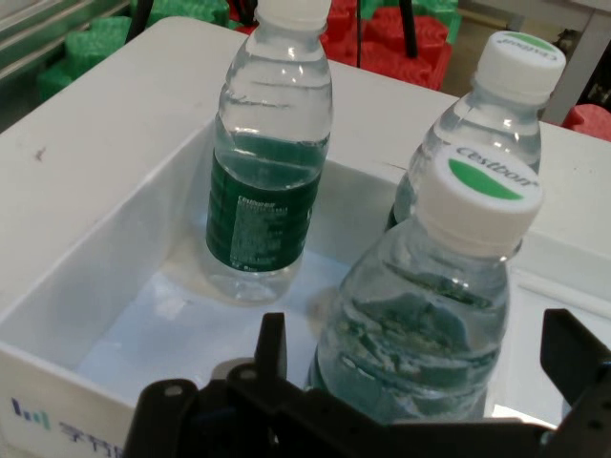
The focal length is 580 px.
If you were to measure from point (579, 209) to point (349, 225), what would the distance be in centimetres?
24.3

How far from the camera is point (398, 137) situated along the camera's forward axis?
53.9 centimetres

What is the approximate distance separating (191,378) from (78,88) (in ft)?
1.033

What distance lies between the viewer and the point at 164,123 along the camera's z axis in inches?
19.39

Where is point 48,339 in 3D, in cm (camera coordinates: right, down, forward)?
(-11.8, 5.0, 26.7)

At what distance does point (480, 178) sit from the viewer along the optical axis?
6.15 inches

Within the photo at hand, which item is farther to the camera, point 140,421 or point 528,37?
point 528,37

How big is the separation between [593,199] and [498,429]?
1.539 ft

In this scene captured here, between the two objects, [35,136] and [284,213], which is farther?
[35,136]

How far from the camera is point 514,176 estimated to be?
0.160 metres

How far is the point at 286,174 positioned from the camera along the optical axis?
0.952 ft

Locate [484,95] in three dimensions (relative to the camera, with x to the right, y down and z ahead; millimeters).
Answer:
(74, -56, 242)

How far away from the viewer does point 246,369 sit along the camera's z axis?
13.0 cm

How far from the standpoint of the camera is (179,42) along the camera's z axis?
60.5cm

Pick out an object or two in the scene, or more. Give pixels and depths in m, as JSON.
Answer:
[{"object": "back bottle", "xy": [506, 68], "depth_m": 0.229}]

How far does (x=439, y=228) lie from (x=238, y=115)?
148mm

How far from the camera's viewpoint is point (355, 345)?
190 mm

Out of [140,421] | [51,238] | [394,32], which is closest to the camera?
[140,421]
